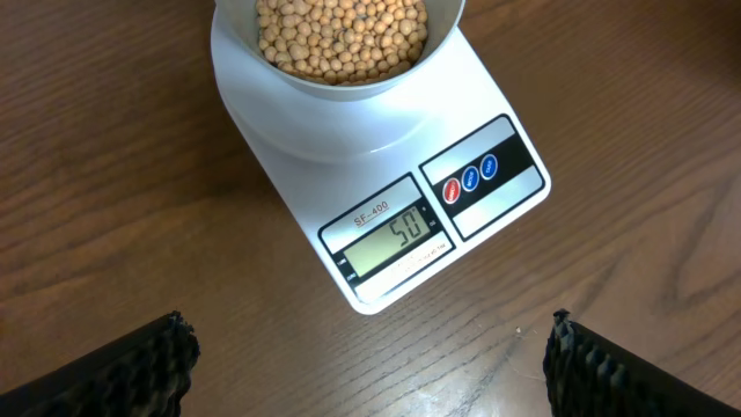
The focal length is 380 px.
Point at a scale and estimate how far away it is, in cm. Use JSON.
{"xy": [486, 99], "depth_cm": 23.7}
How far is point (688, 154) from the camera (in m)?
0.27
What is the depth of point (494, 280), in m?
0.25
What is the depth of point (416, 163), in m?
0.23
